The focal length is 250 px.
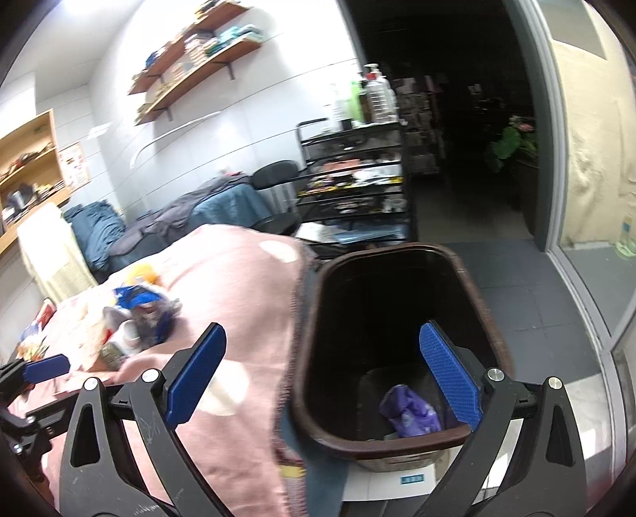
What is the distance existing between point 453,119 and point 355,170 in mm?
2974

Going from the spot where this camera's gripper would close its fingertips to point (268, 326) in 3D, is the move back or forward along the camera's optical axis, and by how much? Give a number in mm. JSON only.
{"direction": "forward", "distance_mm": 142}

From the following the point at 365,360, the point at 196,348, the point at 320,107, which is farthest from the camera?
the point at 320,107

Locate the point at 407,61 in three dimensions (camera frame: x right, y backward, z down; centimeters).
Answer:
(110.4, -228.8, -253.3)

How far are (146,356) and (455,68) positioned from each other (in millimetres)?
3719

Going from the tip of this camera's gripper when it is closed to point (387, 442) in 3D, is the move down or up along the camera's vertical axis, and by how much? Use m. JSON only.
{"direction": "down", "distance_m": 0.101}

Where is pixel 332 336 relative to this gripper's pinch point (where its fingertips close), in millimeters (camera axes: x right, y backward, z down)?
(12, -212, 78)

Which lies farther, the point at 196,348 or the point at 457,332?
the point at 457,332

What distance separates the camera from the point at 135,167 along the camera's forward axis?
1802 millimetres

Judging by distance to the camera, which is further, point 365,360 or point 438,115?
point 438,115

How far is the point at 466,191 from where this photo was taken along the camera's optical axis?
2.17m

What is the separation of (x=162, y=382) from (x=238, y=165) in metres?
1.60

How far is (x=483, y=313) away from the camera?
0.22 meters

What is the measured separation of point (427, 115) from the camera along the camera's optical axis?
97.25 inches

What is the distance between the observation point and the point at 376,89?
63.0cm

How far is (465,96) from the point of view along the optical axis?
7.549 feet

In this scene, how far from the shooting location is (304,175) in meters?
0.77

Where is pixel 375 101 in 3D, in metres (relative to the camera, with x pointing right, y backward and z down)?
(0.169, -0.653, -0.494)

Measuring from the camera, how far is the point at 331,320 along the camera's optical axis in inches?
13.70

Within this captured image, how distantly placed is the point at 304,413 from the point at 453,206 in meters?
2.22

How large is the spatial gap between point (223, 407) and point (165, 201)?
2291 millimetres

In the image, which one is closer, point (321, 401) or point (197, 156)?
point (321, 401)

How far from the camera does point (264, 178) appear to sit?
51.59 inches

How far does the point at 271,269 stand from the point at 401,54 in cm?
344.1

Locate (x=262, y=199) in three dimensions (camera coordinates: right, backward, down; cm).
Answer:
(-36.0, -140.1, -34.0)

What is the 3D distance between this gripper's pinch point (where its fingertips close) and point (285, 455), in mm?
116

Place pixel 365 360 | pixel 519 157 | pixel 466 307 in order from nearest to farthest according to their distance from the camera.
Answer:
pixel 466 307, pixel 365 360, pixel 519 157
